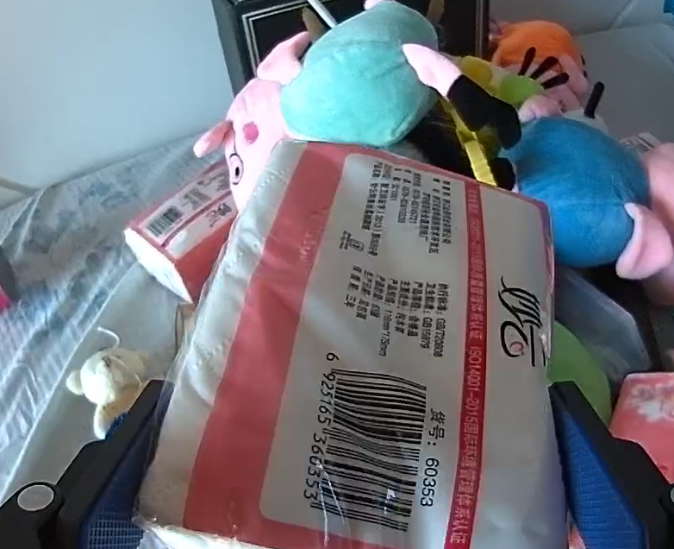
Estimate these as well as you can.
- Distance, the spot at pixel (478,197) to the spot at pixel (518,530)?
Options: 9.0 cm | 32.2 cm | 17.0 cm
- 9.0 cm
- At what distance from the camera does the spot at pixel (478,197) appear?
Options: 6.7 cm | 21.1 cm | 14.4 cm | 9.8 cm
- 14.4 cm
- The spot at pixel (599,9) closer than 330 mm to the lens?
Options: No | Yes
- No
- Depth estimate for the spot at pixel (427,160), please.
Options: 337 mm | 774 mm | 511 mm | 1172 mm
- 337 mm
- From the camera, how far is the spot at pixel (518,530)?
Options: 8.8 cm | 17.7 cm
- 8.8 cm
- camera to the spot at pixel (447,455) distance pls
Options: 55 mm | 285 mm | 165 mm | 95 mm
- 95 mm
